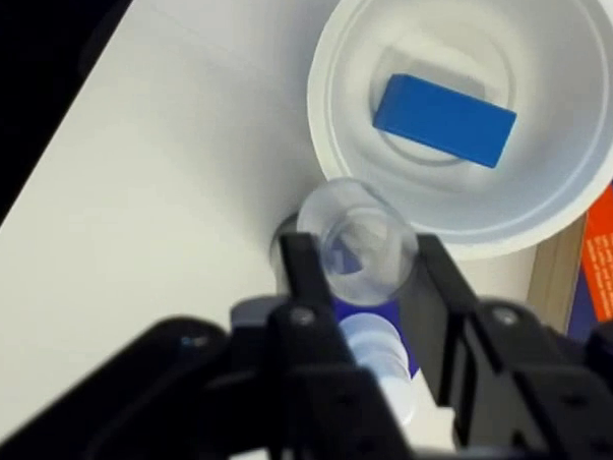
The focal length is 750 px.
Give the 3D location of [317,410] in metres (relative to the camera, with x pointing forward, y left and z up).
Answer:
(0.097, -0.001, -0.023)

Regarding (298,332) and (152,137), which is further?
(152,137)

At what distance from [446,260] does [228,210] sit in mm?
269

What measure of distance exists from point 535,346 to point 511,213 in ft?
0.90

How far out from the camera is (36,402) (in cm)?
42.6

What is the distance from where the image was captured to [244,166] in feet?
1.35

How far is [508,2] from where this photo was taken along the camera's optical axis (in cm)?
38.6

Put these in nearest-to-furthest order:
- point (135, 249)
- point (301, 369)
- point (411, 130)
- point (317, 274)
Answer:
point (301, 369) < point (317, 274) < point (411, 130) < point (135, 249)

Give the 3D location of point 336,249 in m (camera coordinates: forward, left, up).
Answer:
(0.179, -0.007, -0.005)

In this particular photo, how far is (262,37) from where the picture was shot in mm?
396

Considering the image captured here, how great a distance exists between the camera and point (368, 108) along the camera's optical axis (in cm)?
40.4

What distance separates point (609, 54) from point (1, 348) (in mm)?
355

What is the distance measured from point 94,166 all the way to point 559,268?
256 millimetres

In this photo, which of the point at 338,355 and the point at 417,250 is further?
the point at 417,250

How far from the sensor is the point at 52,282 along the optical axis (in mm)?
411

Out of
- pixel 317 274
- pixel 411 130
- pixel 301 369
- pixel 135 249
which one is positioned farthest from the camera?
pixel 135 249

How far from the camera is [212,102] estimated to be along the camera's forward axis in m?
0.40

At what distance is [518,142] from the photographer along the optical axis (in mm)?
410

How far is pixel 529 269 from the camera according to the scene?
17.47 inches

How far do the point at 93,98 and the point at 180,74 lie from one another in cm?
4.9

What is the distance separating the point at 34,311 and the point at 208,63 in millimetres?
172

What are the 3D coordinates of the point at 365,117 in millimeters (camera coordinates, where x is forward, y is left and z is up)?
(404, -31, 60)

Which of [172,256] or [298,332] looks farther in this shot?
[172,256]
